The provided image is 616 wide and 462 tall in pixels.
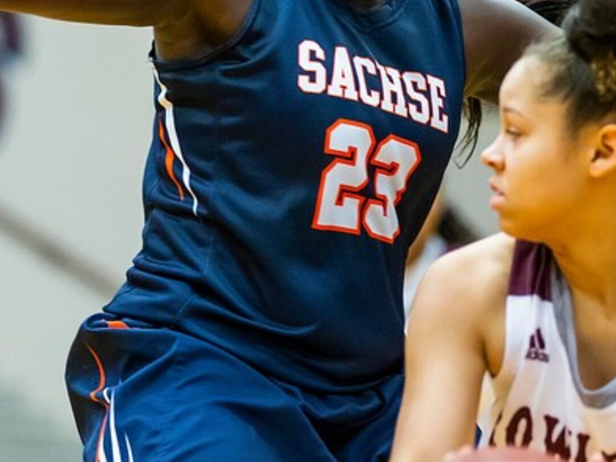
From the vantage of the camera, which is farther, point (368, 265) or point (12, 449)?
point (12, 449)

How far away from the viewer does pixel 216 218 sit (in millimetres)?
3904

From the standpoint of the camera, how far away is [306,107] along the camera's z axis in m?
3.88

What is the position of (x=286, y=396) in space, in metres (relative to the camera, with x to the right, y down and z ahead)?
(-0.04, 0.28, 3.85)

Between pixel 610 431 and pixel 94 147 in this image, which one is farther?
pixel 94 147

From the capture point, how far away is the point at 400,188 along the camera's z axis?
3985 mm

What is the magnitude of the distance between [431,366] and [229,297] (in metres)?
0.44

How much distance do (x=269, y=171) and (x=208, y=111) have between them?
0.15 metres

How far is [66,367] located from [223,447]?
443mm

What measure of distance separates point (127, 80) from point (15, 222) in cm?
144

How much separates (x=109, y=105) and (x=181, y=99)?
11420 mm

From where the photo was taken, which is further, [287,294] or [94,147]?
[94,147]

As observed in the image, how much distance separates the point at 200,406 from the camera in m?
3.79

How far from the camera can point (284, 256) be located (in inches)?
152

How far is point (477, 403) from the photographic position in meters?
3.64

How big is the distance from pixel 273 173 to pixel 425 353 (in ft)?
1.55

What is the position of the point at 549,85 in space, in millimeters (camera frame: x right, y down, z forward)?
(373, -224, 3493)

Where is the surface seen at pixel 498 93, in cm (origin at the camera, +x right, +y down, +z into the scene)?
(34, -25, 409)

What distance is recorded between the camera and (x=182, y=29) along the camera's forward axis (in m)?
3.93

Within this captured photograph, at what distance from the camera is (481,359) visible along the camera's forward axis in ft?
12.0

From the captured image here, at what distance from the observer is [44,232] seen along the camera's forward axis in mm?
15694
